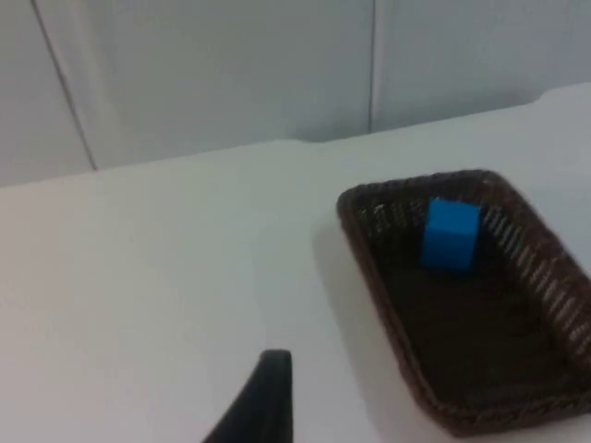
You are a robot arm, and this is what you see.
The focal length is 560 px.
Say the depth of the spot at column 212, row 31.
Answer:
Approximately 70.0 centimeters.
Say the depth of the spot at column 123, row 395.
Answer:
Approximately 50.8 centimeters.
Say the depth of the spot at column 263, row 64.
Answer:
Approximately 74.4 centimeters.
